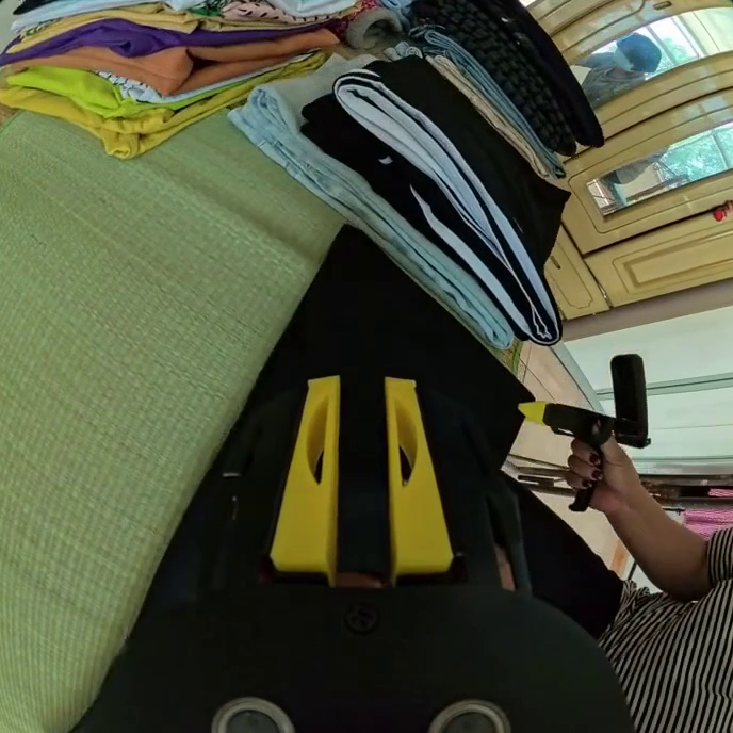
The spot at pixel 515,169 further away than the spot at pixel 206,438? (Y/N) Y.
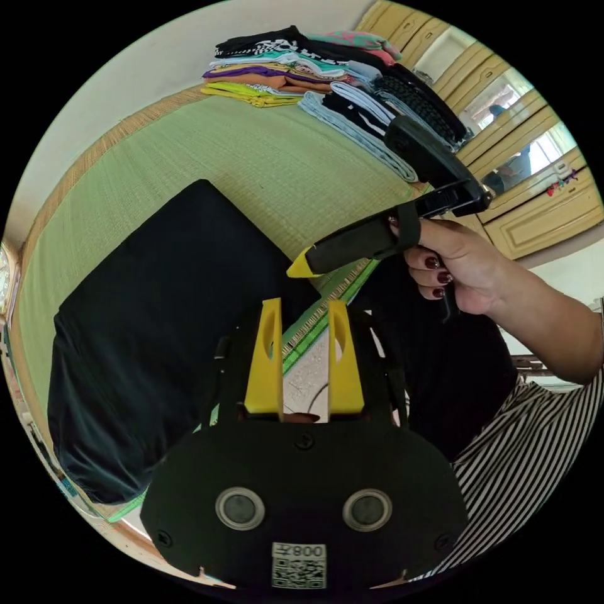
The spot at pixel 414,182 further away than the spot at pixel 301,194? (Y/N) Y.
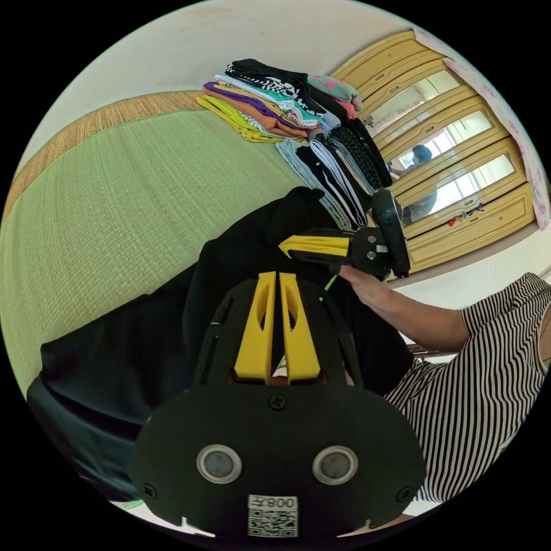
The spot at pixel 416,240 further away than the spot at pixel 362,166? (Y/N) Y.
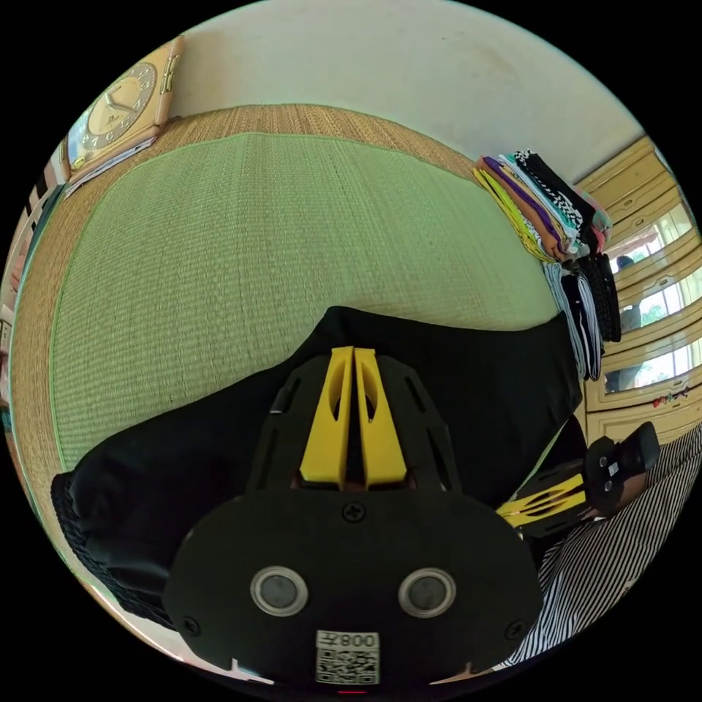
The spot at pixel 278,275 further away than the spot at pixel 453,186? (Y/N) N.
